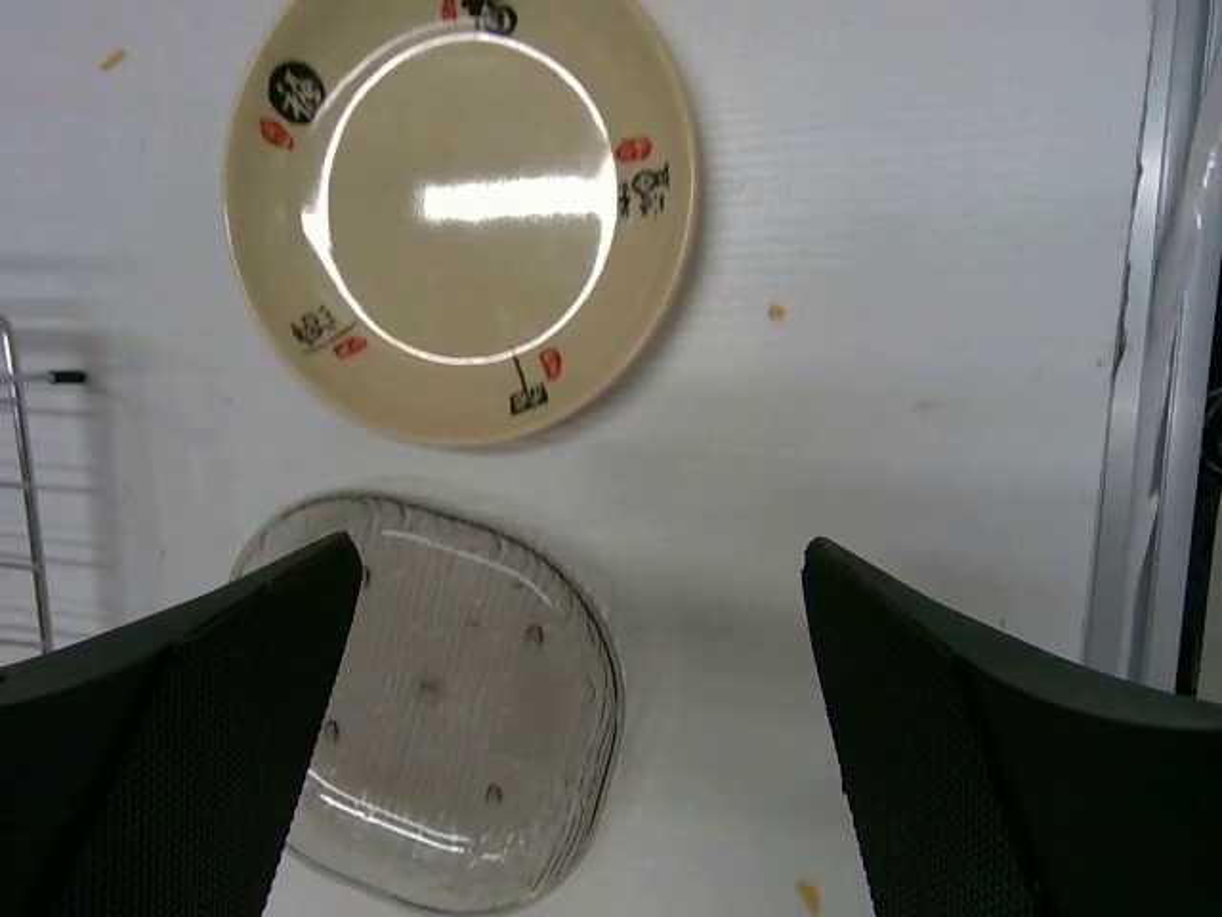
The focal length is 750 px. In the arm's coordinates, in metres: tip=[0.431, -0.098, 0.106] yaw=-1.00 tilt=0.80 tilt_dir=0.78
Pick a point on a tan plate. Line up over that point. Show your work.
Tan plate: at (459, 211)
Where the gripper would land: (655, 489)
Gap right in the image ≈ -0.064 m
Gap up in the image ≈ 0.089 m
Image right, in the arm's axes = (cos(yaw), sin(yaw)) = (cos(-1.00), sin(-1.00)) = (0.540, -0.841)
Image up, in the arm's axes = (-sin(yaw), cos(yaw)) = (0.841, 0.540)
Move = gap right · image right + gap up · image up = -0.064 · (0.540, -0.841) + 0.089 · (0.841, 0.540) = (0.040, 0.102) m
New position = tip + move = (0.431, -0.098) + (0.040, 0.102) = (0.471, 0.004) m
Length of the move = √(0.040² + 0.102²) = 0.110 m
Lined up already (within 0.02 m)? 0.110 ≥ 0.02, so no
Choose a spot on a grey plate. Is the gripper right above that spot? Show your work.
Grey plate: at (449, 707)
Where the gripper would land: (655, 489)
Gap right in the image ≈ -0.074 m
Gap up in the image ≈ -0.082 m
Image right, in the arm's axes = (cos(yaw), sin(yaw)) = (cos(-1.00), sin(-1.00)) = (0.540, -0.841)
Image up, in the arm's axes = (-sin(yaw), cos(yaw)) = (0.841, 0.540)
Move = gap right · image right + gap up · image up = -0.074 · (0.540, -0.841) + (-0.082) · (0.841, 0.540) = (-0.109, 0.018) m
New position = tip + move = (0.431, -0.098) + (-0.109, 0.018) = (0.322, -0.080) m
Length of the move = √((-0.109)² + 0.018²) = 0.110 m
Lined up (within 0.02 m)? 0.110 ≥ 0.02, so no
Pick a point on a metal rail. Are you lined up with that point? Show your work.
Metal rail: at (1142, 325)
Where the gripper would land: (655, 489)
Gap right in the image ≈ 0.137 m
Gap up in the image ≈ 0.051 m
Image right, in the arm's axes = (cos(yaw), sin(yaw)) = (cos(-1.00), sin(-1.00)) = (0.540, -0.841)
Image up, in the arm's axes = (-sin(yaw), cos(yaw)) = (0.841, 0.540)
Move = gap right · image right + gap up · image up = 0.137 · (0.540, -0.841) + 0.051 · (0.841, 0.540) = (0.117, -0.088) m
New position = tip + move = (0.431, -0.098) + (0.117, -0.088) = (0.548, -0.186) m
Length of the move = √(0.117² + (-0.088)²) = 0.146 m
Lined up (within 0.02 m)? 0.146 ≥ 0.02, so no
